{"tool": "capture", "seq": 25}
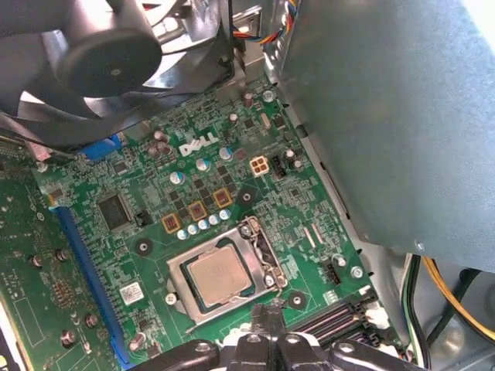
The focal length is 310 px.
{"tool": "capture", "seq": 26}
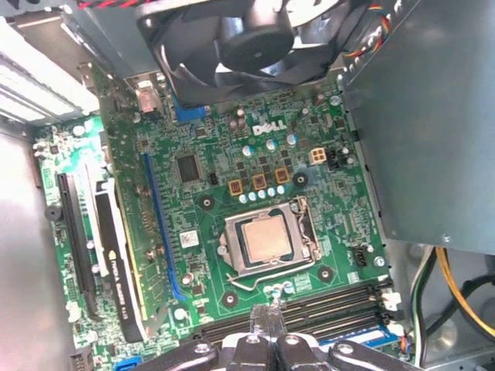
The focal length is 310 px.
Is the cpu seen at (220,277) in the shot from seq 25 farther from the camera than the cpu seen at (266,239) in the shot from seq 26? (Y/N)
N

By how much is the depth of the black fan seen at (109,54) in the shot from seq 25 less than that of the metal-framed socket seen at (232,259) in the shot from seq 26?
13.1 cm

